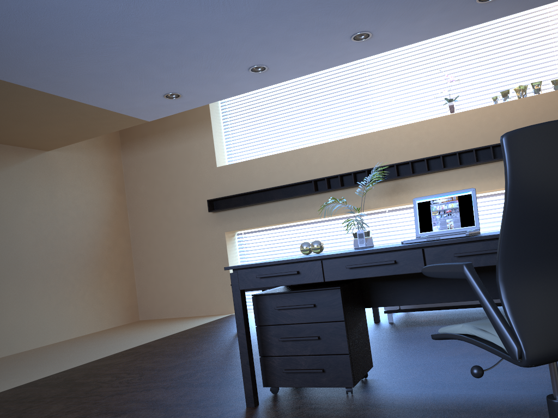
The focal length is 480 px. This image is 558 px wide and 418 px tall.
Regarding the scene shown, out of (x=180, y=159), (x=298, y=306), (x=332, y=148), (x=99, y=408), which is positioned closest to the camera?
(x=298, y=306)

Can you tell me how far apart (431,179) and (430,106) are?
1178 mm

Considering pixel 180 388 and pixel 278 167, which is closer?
pixel 180 388

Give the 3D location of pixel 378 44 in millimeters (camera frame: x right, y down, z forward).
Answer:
(1075, -1919, 5220)

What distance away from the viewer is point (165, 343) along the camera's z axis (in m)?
5.95

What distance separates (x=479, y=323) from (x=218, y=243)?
685cm

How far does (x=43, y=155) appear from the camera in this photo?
770cm

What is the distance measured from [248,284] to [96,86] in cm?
355

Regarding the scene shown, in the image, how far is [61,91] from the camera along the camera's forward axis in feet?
17.6

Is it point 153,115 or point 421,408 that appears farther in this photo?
point 153,115

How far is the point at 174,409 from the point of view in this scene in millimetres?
3188

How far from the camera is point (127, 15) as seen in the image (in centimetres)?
397

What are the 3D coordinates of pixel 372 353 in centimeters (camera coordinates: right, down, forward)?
(78, 110, 404)

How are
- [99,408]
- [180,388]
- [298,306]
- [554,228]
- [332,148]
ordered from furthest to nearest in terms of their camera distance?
[332,148] → [180,388] → [99,408] → [298,306] → [554,228]

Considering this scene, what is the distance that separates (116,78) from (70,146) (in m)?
3.50

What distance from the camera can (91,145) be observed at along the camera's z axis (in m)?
8.64

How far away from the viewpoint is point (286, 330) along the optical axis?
3140 mm

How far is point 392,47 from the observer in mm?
5343

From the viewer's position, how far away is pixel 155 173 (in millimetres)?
8950

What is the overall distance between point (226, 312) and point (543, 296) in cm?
720

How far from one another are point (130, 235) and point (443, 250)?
25.1 feet

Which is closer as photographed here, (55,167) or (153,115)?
(153,115)

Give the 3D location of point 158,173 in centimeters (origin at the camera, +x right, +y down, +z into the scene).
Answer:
(-222, -89, 892)
